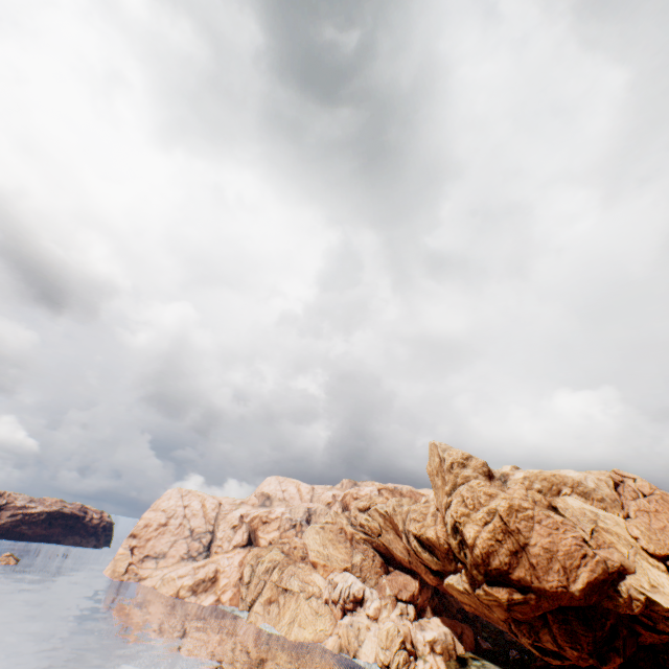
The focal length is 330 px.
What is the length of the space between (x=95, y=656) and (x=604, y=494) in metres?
94.4

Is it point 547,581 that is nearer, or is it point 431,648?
point 547,581

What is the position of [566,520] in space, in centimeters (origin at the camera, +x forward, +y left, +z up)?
(5547, -3839, -3077)

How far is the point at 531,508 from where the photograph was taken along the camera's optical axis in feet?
186

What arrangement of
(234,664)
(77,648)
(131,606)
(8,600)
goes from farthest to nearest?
(131,606), (8,600), (234,664), (77,648)

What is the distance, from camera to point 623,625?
52781 millimetres

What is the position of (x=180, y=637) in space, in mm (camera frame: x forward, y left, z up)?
(66250, 30537, -59936)

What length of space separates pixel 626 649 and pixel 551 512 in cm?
2046

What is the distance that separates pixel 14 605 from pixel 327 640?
214 feet

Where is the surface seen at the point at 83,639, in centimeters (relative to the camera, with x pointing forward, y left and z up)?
(5741, 4314, -5229)

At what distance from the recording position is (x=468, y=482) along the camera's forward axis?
65.2m

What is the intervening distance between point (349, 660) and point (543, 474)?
56.8m

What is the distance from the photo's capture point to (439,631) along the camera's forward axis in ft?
242

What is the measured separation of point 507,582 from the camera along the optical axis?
5325 centimetres

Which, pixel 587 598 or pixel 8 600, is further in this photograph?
pixel 8 600

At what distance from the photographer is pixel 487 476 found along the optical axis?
6844 centimetres

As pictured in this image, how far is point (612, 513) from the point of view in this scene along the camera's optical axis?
209 ft

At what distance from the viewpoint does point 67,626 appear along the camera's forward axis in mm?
61156

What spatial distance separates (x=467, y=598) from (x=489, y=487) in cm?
2906

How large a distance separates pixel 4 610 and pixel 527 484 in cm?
10273

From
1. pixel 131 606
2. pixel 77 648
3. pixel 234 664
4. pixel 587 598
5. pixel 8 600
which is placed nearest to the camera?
pixel 587 598

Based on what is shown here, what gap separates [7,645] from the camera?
50625 millimetres

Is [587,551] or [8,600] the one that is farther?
[8,600]
